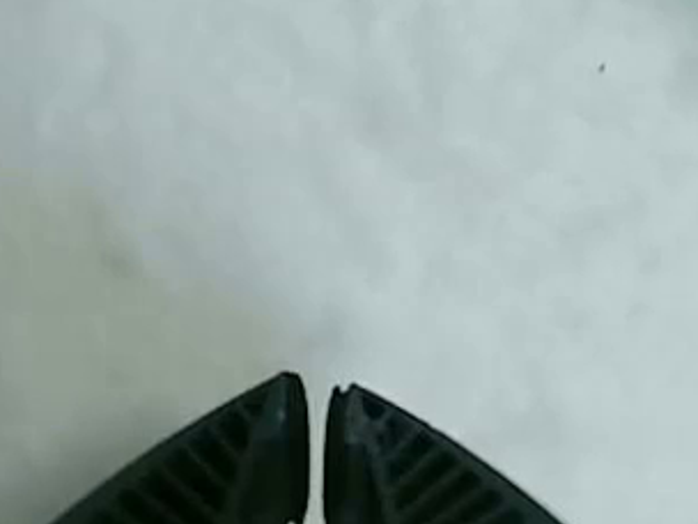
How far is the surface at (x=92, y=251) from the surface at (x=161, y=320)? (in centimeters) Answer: around 1.5 centimeters
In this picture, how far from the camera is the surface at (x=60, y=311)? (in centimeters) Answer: around 16.2 centimeters
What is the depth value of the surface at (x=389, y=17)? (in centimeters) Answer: around 17.8 centimeters
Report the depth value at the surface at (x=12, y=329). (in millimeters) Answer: around 160 millimeters
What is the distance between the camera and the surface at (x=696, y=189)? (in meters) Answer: around 0.187 meters
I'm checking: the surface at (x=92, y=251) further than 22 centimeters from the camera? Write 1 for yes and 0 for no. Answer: 0
